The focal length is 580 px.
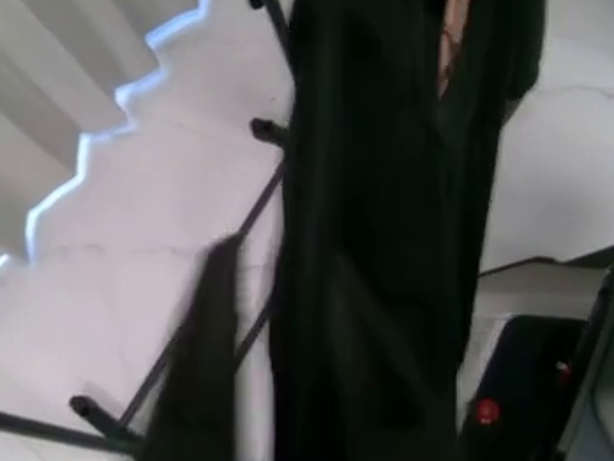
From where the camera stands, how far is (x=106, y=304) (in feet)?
3.944

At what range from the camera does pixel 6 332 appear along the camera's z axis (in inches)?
47.72

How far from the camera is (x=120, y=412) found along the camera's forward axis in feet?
3.552

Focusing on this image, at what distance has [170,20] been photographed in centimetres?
145.6

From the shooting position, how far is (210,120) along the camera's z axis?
4.510ft

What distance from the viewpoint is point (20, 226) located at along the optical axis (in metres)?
1.248

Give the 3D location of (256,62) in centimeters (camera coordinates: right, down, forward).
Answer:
(-12.8, -40.8, 142.5)

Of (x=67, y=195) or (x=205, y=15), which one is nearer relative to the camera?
(x=67, y=195)

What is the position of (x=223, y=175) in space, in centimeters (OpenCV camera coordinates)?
(-19.3, -12.3, 129.6)

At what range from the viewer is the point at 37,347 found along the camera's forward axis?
3.882 feet

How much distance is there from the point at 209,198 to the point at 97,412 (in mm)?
515

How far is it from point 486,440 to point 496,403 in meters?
0.048

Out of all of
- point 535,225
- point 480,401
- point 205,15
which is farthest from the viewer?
point 205,15

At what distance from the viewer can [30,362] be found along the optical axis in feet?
3.835

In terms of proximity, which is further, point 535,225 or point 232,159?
point 232,159

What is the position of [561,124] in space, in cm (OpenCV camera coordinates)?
(47.2, -19.7, 117.4)

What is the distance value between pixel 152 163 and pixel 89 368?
0.507 meters

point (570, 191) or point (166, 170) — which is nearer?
point (570, 191)

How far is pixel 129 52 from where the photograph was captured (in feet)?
4.422

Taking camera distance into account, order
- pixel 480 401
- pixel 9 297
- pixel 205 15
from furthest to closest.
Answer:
pixel 205 15
pixel 9 297
pixel 480 401

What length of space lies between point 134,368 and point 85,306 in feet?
0.662

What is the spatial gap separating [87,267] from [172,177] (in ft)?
0.941

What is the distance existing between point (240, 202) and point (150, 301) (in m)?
0.290
